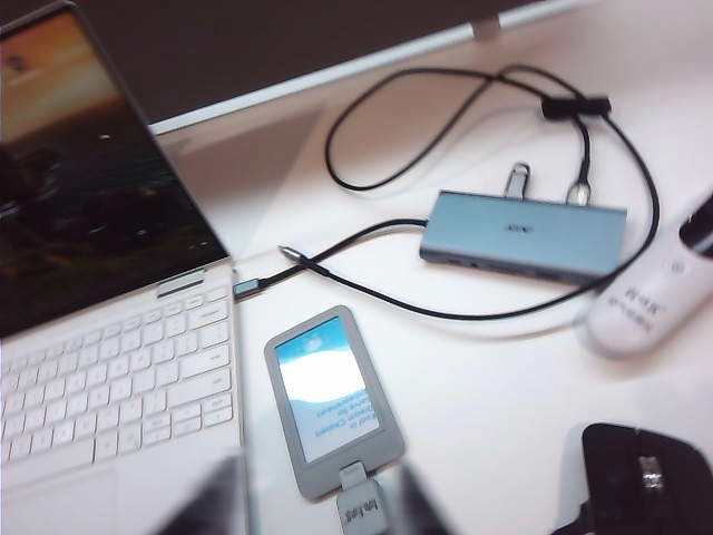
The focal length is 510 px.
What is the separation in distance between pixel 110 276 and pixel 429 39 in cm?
34.5

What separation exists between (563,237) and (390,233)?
4.72 inches

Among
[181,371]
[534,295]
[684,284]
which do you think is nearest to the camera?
[684,284]

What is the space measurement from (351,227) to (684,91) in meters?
0.26

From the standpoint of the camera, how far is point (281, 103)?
490 mm

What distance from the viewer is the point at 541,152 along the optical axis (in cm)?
36.9

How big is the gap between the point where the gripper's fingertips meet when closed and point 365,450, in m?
0.21

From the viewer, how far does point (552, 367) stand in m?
0.29

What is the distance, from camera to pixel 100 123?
13.25 inches

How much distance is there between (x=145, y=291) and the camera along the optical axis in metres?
0.41

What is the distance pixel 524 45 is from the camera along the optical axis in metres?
0.43

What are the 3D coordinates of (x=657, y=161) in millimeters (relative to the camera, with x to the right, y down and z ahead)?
(195, -69, 337)

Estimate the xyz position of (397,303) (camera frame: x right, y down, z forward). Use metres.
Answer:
(0.022, 0.025, 0.331)

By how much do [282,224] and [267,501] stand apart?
0.672 feet

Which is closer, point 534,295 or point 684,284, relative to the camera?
point 684,284

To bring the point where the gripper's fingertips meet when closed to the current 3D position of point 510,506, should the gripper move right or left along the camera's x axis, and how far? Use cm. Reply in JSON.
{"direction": "right", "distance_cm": 8.6}

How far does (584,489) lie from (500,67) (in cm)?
32.7

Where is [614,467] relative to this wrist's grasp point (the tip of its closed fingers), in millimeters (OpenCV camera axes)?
(125, 56, 140)

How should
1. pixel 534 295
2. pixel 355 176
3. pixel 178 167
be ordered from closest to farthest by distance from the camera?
pixel 534 295 < pixel 355 176 < pixel 178 167

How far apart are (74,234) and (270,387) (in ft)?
0.63

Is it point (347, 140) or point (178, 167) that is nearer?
point (347, 140)

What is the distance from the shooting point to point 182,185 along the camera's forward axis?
365 mm

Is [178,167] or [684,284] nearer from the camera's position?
[684,284]

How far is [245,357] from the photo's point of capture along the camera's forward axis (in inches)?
14.14

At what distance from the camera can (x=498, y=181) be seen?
36.9cm

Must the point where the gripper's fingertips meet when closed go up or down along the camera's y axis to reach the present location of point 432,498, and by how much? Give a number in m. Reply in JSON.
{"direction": "down", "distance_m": 0.090}

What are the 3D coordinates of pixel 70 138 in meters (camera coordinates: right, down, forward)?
(-0.196, -0.085, 0.341)
